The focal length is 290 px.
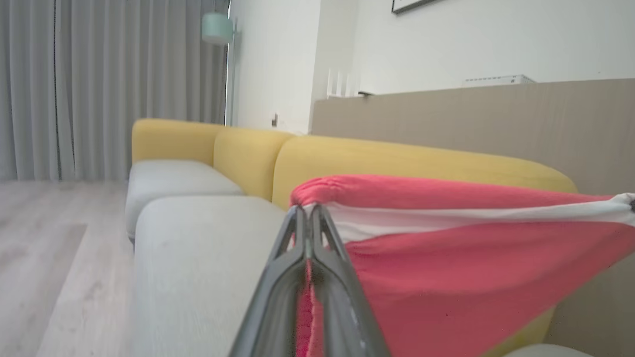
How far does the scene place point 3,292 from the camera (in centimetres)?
92.3

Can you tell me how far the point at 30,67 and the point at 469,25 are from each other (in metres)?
3.324

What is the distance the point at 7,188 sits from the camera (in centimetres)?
211.7

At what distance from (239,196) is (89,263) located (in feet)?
2.434

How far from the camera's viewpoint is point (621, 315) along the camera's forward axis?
0.622m

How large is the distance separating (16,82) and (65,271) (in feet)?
7.463

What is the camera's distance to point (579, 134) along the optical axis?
2.335ft

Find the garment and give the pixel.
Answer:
[457, 279]

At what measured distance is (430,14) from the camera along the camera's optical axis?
4.551 ft

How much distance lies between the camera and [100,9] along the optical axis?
253.0 cm

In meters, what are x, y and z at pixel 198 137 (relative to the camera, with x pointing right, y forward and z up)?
(-0.999, 2.359, 0.339)

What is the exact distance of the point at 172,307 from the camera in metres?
0.498

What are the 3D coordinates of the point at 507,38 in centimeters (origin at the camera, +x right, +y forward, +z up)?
(71.7, 110.8, 53.1)

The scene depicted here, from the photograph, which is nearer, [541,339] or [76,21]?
[541,339]

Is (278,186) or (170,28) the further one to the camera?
(170,28)

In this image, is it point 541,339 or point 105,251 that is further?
point 105,251

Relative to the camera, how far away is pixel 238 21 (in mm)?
2907

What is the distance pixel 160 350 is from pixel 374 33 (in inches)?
70.35
